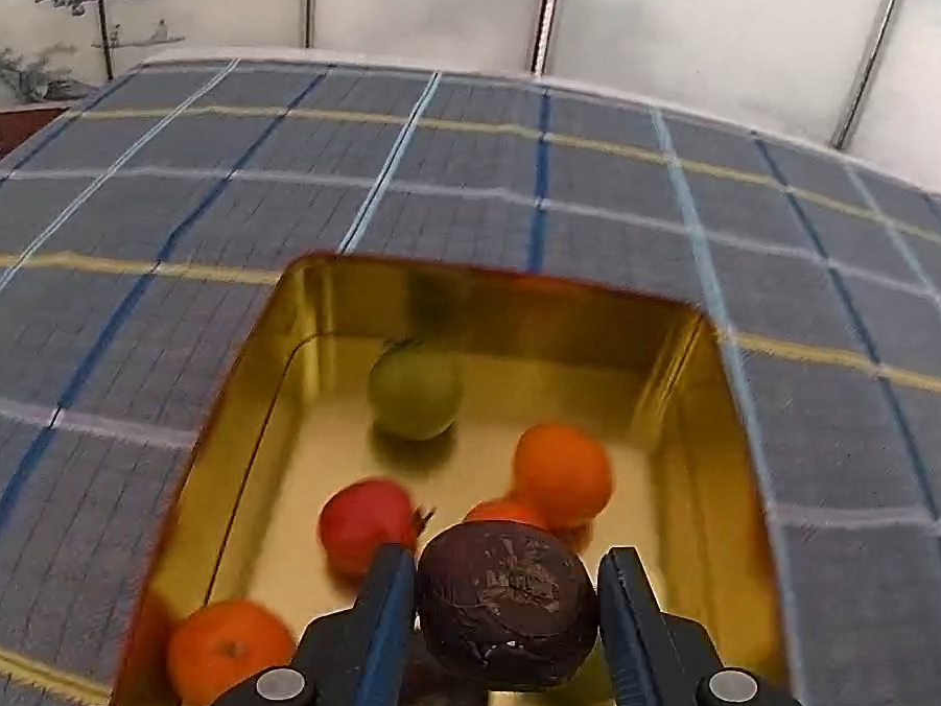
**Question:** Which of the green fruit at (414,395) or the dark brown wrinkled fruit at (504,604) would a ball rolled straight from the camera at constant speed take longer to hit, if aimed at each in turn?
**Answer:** the green fruit

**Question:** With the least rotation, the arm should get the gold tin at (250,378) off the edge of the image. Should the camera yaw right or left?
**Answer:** right

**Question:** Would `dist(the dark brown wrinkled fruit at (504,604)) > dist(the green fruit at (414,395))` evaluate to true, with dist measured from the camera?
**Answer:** no

